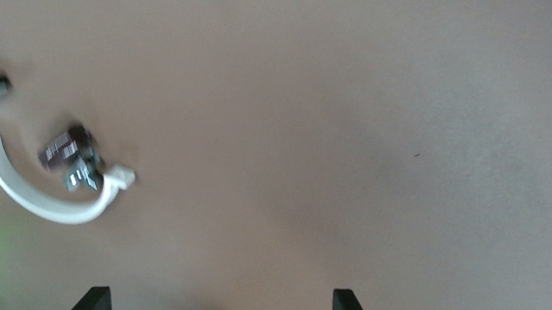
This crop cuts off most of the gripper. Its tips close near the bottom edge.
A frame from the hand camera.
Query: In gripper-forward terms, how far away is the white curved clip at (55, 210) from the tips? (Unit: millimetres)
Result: approx. 306 millimetres
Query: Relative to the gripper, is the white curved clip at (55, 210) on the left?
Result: yes
